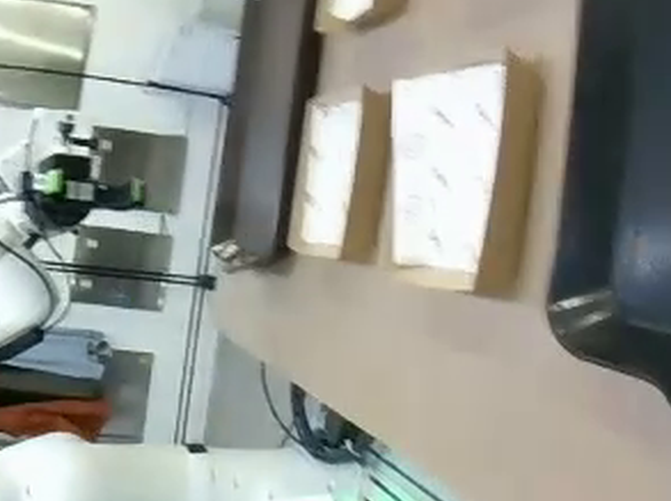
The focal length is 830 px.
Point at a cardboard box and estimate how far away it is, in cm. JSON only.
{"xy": [349, 124], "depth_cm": 67.1}
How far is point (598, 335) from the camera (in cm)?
34.3
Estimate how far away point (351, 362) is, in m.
0.68
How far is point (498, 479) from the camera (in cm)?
45.1
